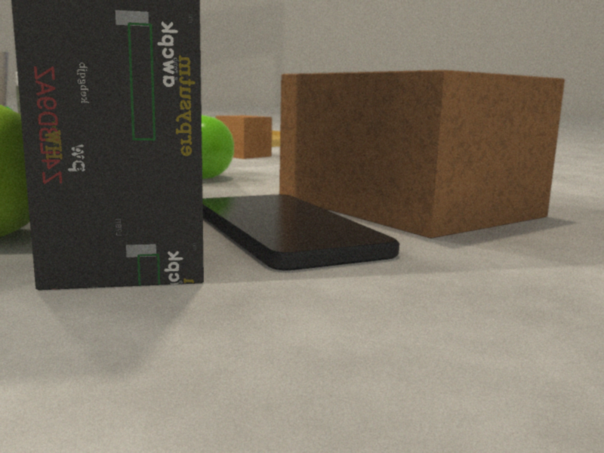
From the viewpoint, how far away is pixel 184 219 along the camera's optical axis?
0.718 feet

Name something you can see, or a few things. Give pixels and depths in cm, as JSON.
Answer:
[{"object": "block", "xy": [250, 135], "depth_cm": 66.3}, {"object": "box", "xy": [421, 146], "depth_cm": 30.7}]

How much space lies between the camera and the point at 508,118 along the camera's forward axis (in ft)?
1.08

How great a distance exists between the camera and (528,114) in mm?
339

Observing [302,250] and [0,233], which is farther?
[0,233]

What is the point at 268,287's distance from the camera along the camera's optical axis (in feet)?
0.74

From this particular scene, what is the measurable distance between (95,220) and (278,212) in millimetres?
131

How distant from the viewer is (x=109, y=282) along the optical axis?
0.22 meters

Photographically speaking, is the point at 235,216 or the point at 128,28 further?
the point at 235,216

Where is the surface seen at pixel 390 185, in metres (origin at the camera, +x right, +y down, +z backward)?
(0.052, -0.024, -0.329)

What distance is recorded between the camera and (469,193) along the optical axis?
0.32m

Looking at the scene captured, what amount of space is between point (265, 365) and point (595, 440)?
8.3cm

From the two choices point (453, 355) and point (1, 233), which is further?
point (1, 233)

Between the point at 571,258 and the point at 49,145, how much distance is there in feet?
0.79

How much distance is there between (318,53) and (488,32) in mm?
996

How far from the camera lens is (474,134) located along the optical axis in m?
0.31

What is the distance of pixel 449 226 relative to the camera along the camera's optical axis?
0.32m

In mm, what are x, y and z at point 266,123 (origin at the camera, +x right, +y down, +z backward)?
(-42, -124, -681)
